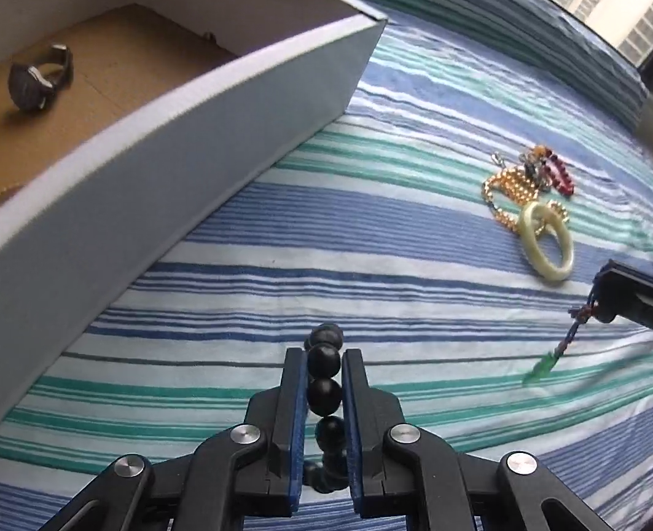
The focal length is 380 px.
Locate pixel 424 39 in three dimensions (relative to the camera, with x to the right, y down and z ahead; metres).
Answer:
(0.153, -0.350, 0.501)

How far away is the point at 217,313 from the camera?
0.718 feet

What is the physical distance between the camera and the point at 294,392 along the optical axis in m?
0.095

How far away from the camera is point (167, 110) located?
0.469 ft

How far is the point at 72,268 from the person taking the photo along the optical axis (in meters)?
0.146

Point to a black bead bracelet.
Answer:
(325, 392)

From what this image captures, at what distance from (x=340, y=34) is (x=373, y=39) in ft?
0.196

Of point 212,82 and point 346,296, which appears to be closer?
point 212,82

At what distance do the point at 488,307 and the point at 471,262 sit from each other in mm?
42

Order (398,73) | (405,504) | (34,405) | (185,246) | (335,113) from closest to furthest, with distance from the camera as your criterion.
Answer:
(405,504) → (34,405) → (185,246) → (335,113) → (398,73)

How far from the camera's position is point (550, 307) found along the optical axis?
310 millimetres

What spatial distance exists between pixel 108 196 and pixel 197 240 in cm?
9.9

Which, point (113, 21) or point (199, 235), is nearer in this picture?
point (199, 235)

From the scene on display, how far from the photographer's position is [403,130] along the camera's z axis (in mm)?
359

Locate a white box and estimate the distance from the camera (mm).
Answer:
(177, 165), 172 mm

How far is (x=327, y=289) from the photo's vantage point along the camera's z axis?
0.821 ft

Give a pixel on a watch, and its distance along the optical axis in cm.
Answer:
(39, 82), 21.7 cm

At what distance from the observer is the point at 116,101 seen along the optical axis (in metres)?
0.267

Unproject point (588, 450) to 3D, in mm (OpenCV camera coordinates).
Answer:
(235, 165, 250)

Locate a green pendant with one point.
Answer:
[545,367]

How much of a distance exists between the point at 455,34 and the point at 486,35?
0.253 ft
